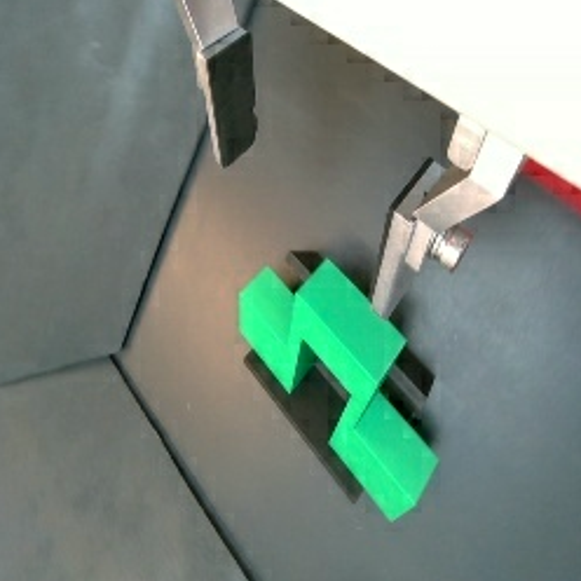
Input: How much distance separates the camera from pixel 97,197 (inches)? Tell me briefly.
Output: Roughly 14.0 in from the viewpoint.
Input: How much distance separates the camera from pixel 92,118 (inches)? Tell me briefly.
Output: Roughly 12.9 in from the viewpoint.
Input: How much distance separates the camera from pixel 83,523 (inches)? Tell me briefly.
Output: Roughly 14.3 in from the viewpoint.
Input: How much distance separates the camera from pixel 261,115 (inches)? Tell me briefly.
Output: Roughly 12.9 in from the viewpoint.
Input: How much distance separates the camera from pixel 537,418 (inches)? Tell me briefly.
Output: Roughly 9.6 in from the viewpoint.
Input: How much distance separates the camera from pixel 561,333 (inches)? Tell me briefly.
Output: Roughly 9.3 in from the viewpoint.
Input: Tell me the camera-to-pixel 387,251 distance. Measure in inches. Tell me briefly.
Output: Looks like 4.6 in.
